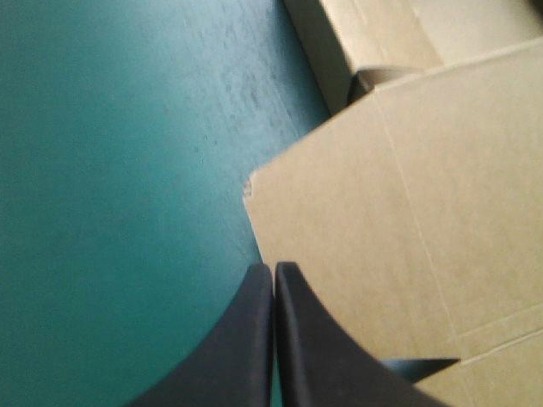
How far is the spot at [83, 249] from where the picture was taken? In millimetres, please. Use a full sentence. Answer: The spot at [83, 249] appears at a camera distance of 328 mm.
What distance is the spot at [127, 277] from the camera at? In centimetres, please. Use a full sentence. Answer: The spot at [127, 277] sits 32 cm from the camera.
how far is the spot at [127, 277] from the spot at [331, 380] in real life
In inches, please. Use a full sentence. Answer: The distance from the spot at [331, 380] to the spot at [127, 277] is 11 in.
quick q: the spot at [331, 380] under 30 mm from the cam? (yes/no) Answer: No.
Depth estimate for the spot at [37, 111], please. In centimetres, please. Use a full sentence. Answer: The spot at [37, 111] has a depth from the camera of 36 cm.
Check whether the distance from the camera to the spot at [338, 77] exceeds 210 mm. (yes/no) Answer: Yes.
